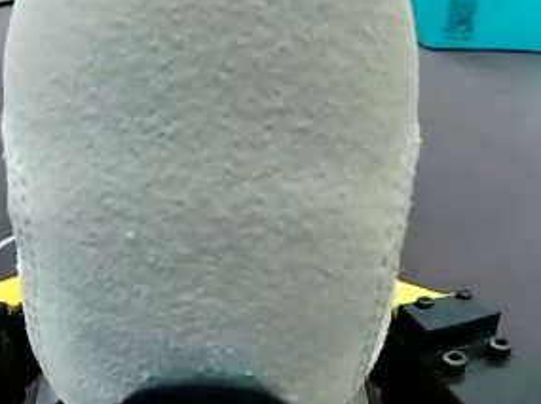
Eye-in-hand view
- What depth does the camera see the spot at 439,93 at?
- 28.9 cm
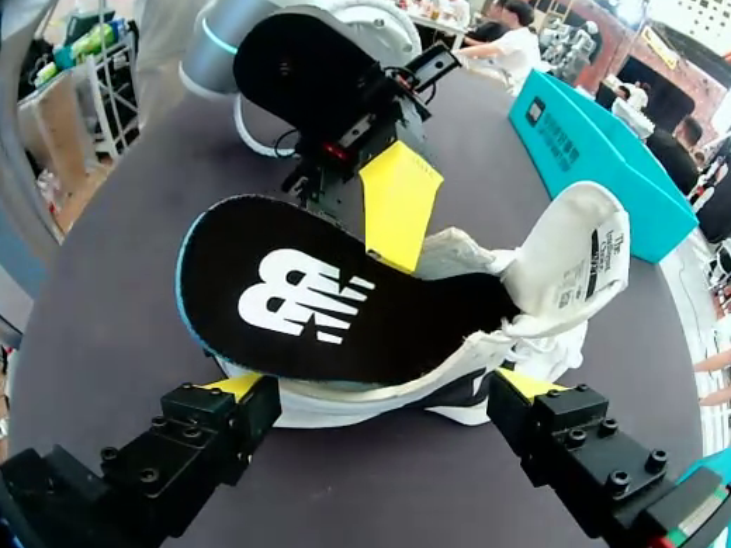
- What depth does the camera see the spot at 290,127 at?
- 36.6 cm
